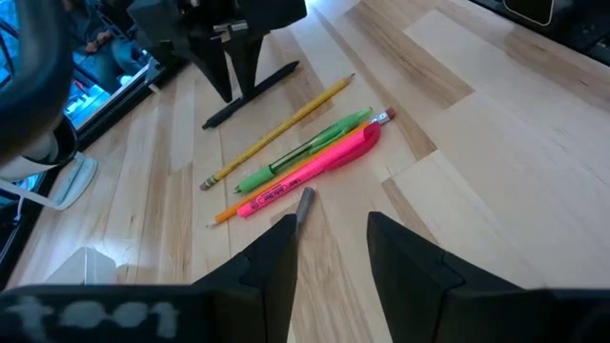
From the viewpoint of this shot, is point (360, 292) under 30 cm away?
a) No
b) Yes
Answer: b
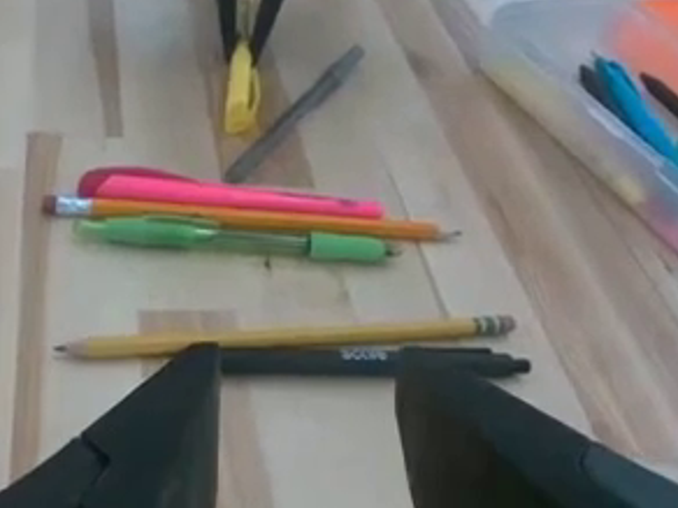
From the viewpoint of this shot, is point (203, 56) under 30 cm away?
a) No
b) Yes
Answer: a
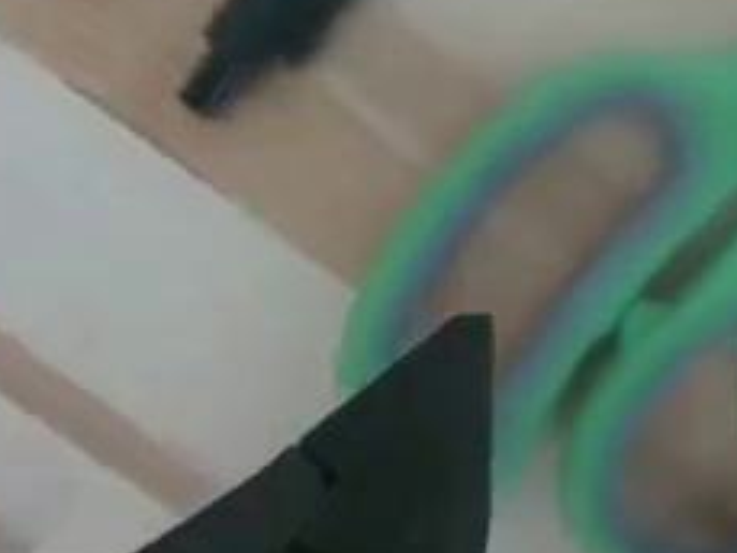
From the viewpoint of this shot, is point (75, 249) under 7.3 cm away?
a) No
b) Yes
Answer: a
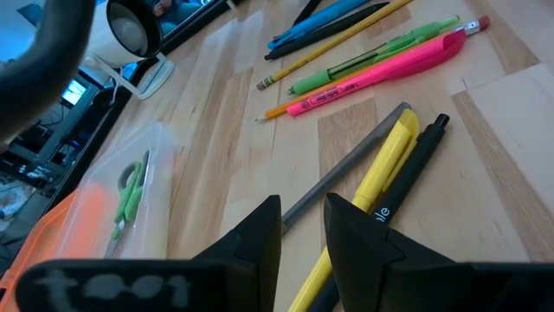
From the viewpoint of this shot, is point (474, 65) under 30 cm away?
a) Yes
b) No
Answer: a
